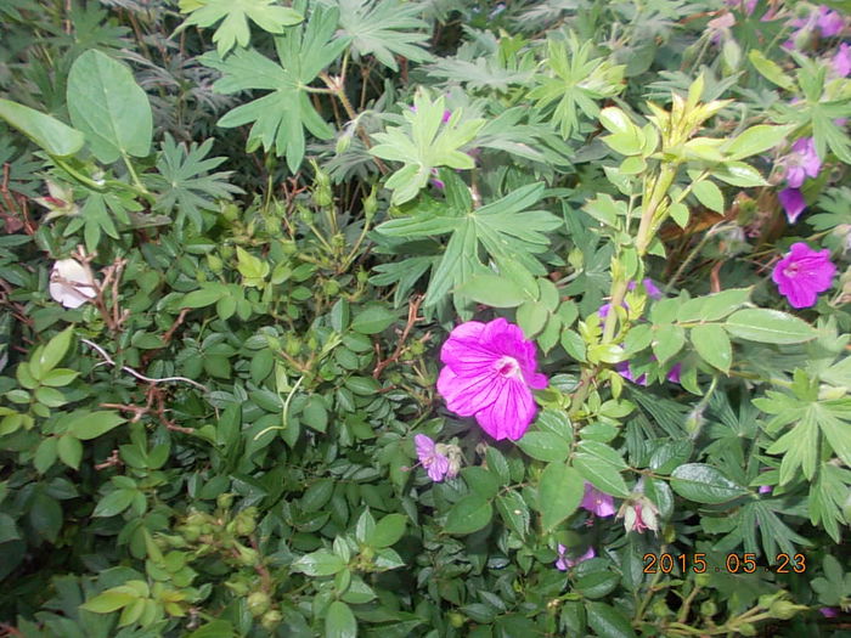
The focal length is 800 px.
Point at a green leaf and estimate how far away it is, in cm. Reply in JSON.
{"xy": [283, 84], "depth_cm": 27.1}
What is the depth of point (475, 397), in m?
0.264
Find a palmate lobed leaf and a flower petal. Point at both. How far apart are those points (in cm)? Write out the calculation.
Palmate lobed leaf: pixel (477, 232), depth ≈ 24.8 cm
Flower petal: pixel (508, 412), depth ≈ 25.4 cm
Difference in the image plane ≈ 5.7 cm
Depth difference = 25.4 - 24.8 = 0.6 cm
Total distance = √(difference in the image plane² + depth difference²) = √(5.7² + 0.6²) = 5.7 cm
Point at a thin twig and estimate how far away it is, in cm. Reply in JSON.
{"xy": [140, 374], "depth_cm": 29.6}
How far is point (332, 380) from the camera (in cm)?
29.6
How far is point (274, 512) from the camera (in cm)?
29.4
